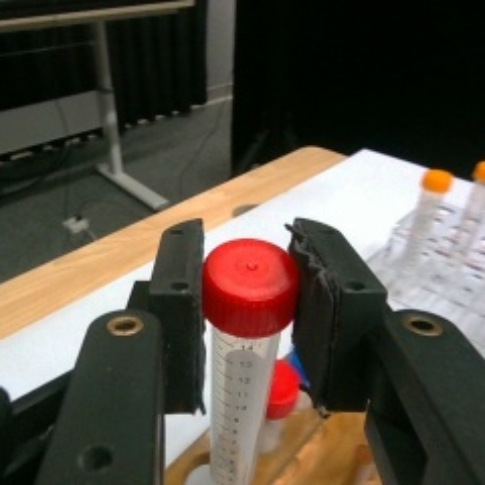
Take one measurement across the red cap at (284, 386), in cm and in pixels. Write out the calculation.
True size ≈ 1.9 cm
Opposite edges: (279, 417), (289, 365)
Size in pixels = √((289 - 279)² + (417 - 365)²) = 53 px
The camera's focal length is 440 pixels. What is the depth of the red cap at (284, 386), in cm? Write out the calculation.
Depth = focal length · true size / size in pixels = 440 · 1.9 / 53 = 15.8 cm
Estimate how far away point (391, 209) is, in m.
0.532
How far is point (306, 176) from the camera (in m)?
0.647
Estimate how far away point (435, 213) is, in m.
0.349
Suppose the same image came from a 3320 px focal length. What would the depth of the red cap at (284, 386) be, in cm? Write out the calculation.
Depth = focal length · true size / size in pixels = 3320 · 1.9 / 53 = 119.0 cm
